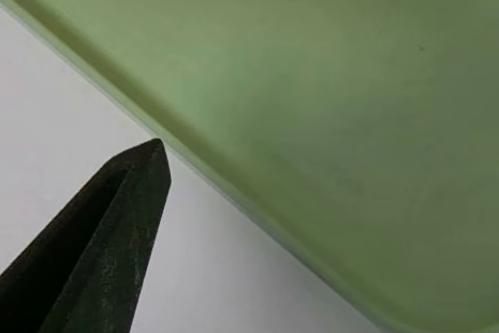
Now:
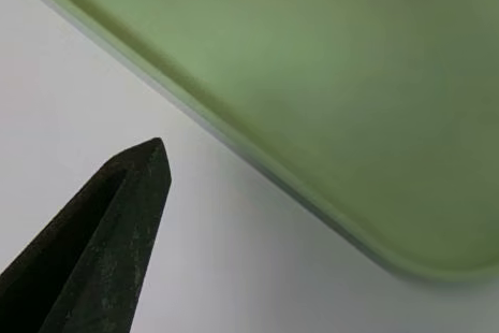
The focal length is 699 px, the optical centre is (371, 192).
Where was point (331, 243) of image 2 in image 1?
[320, 295]
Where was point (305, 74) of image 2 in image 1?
[300, 121]
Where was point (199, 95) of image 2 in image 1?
[192, 138]
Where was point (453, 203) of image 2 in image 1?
[445, 260]
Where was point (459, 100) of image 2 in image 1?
[455, 154]
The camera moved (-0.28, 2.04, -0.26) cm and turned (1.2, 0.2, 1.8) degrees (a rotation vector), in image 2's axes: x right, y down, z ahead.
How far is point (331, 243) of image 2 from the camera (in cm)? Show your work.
In image 1: (320, 295)
Lens distortion: small
Corrected for the turn = (320, 295) rotated by (-1.2, -0.2, -1.8) degrees = (321, 312)
Disparity in y = 312 − 243 = 69 px
Pixels from centre = 312 − 192 = 120 px
Depth = (focal length × move down − pixels from centre × move ahead) / disparity = (699 × 2.04 − 120 × (-0.26)) / 69 = (1425.96 − (-31.2)) / 69 = 1457.16 / 69 = 21.1 cm
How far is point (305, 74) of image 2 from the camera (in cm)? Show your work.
In image 1: (300, 121)
Lens distortion: small
Corrected for the turn = (300, 121) rotated by (-1.2, -0.2, -1.8) degrees = (296, 138)
Disparity in y = 138 − 74 = 64 px
Pixels from centre = 138 − 192 = -54 px
Depth = (focal length × move down − pixels from centre × move ahead) / disparity = (699 × 2.04 − (-54) × (-0.26)) / 64 = (1425.96 − 14.04) / 64 = 1411.92 / 64 = 22.1 cm
